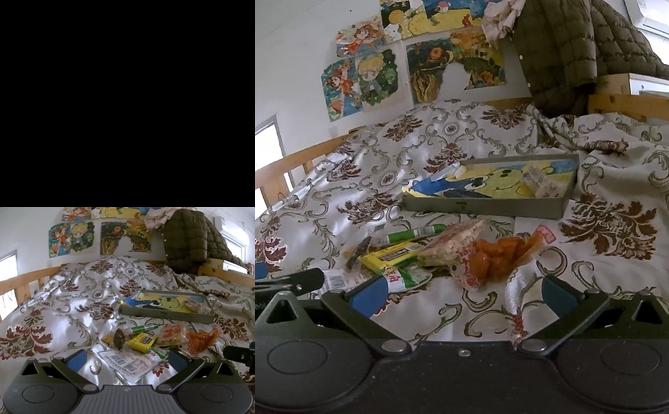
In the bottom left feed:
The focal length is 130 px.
How far is the cartoon-printed floor at (x=168, y=304) from me, looking through this camera in metres?
Answer:
About 0.562 m
how much farther is the green tube-shaped stick at (x=141, y=328) compared to point (x=76, y=337)
Give it in metres.
Answer:
About 0.055 m
How much distance separates the camera from the floral satin bedspread at (x=57, y=307) in metres?
Answer:
About 0.395 m
The green tube-shaped stick at (x=141, y=328) to point (x=214, y=265), how far in metres?
Answer:
About 0.737 m
2 m: is point (x=103, y=225) farther than that from the camera?
Answer:
No
Which is nearer in depth, point (x=214, y=265) or point (x=93, y=221)?
Answer:
Point (x=214, y=265)
So how far away from us is point (x=148, y=364) in this picture in metres?
Answer:
About 0.235 m
